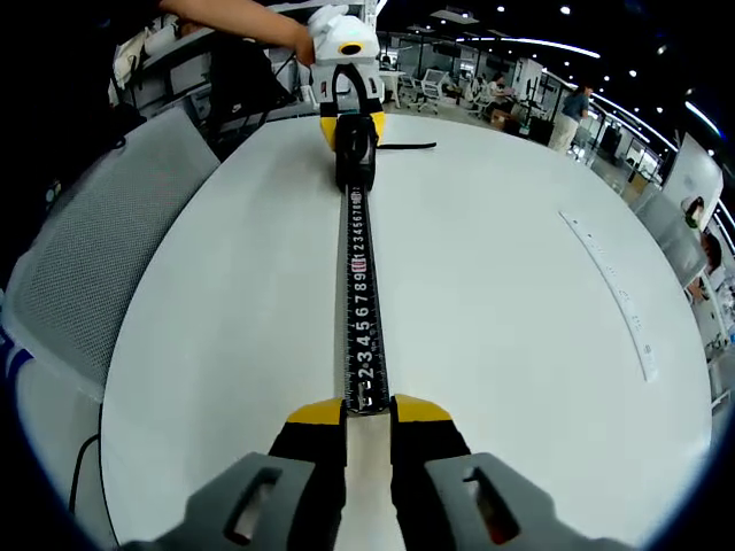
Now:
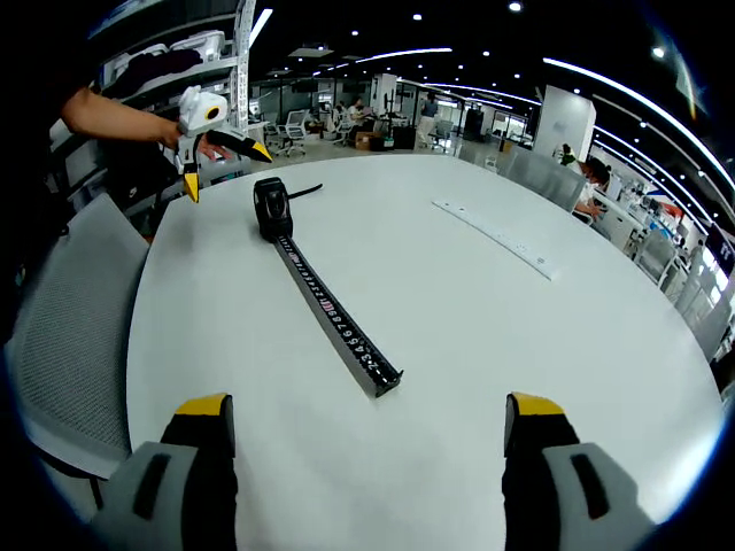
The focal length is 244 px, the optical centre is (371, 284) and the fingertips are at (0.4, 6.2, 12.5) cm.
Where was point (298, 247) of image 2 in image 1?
[368, 202]
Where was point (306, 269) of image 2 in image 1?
[363, 223]
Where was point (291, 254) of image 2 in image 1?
[355, 206]
